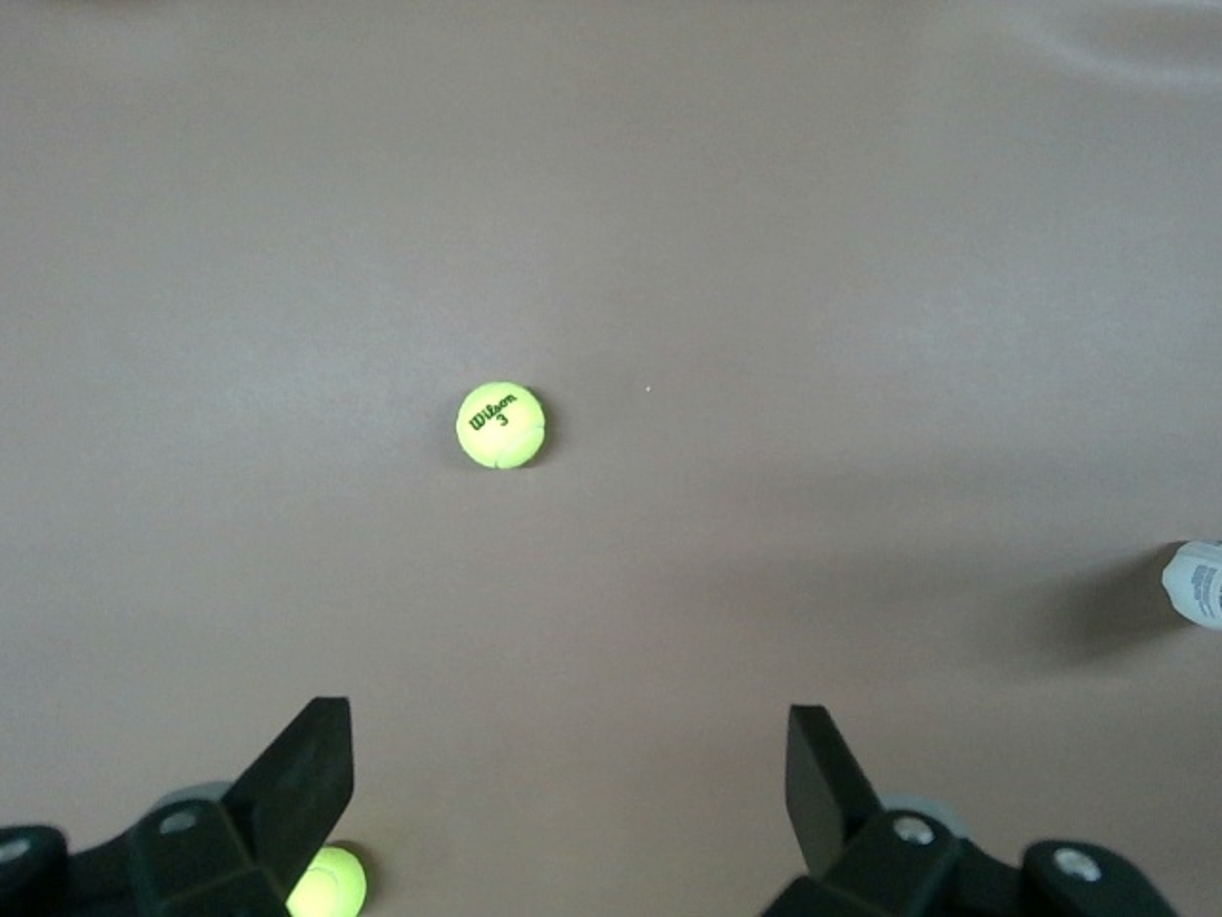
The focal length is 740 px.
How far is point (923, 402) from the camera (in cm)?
62.0
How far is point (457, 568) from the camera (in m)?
0.628
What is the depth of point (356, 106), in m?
0.605
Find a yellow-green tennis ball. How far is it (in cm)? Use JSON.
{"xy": [499, 415], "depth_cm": 56.0}
